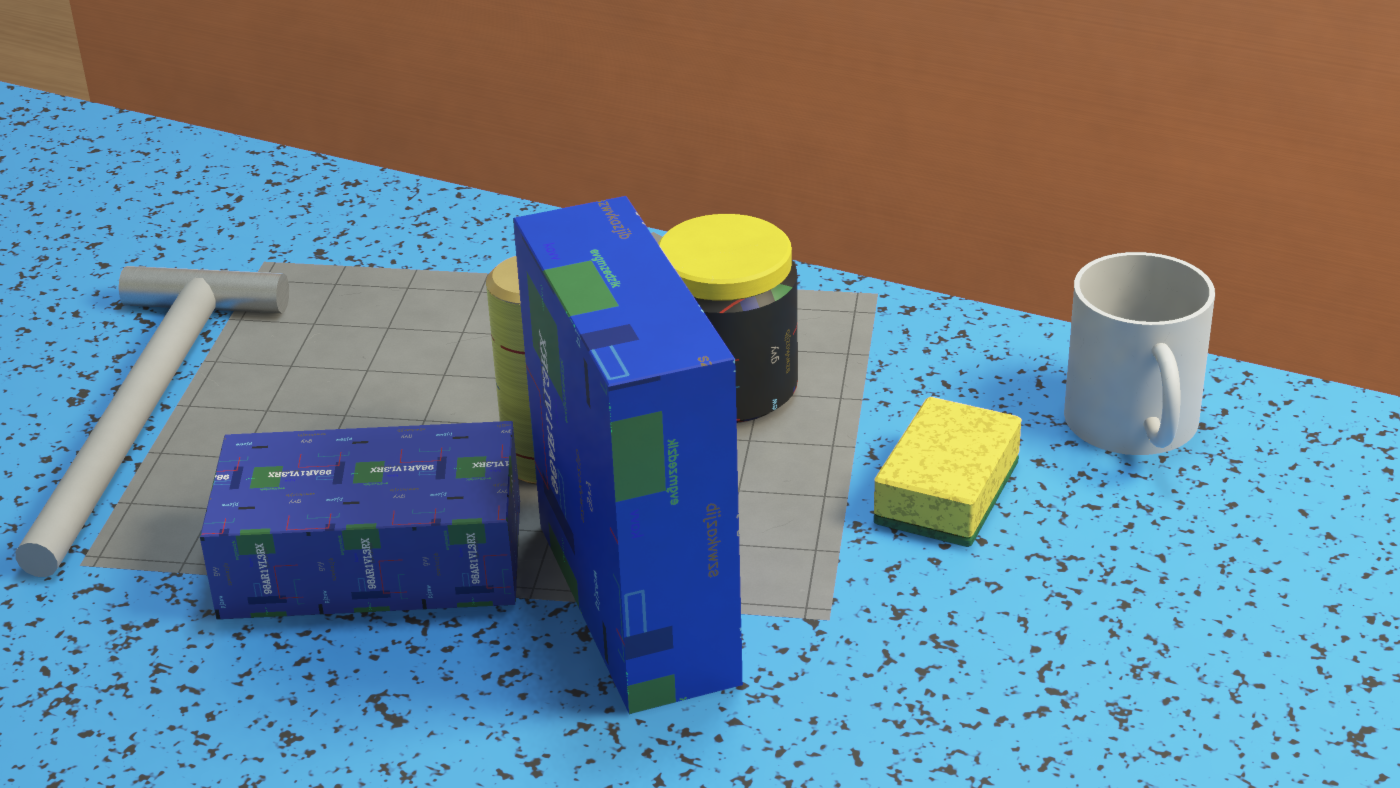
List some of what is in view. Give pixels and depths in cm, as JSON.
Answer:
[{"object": "sponge", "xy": [947, 471], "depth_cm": 122.8}, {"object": "box", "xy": [363, 520], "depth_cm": 116.3}]

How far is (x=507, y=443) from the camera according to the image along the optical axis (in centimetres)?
121.9

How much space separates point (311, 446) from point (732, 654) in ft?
0.92

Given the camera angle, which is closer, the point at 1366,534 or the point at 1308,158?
the point at 1366,534

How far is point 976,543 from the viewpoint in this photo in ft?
4.03

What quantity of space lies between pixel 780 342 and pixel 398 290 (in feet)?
1.00

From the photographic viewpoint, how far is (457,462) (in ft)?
3.95

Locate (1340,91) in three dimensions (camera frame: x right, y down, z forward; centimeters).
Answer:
(46.0, -21.7, 154.6)

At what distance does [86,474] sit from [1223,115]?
0.86 meters

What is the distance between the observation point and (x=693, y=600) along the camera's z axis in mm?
1089

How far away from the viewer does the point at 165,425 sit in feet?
4.42

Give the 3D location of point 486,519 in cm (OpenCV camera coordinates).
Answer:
(-11.5, 6.8, 116.1)

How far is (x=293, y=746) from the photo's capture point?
110.5 centimetres

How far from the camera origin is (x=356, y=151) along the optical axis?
6.604 feet

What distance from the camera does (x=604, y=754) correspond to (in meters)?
1.09

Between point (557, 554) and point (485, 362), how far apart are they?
0.720ft

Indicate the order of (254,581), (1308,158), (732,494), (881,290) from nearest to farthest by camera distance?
(732,494) < (254,581) < (881,290) < (1308,158)

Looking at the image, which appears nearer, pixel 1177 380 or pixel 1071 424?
pixel 1177 380
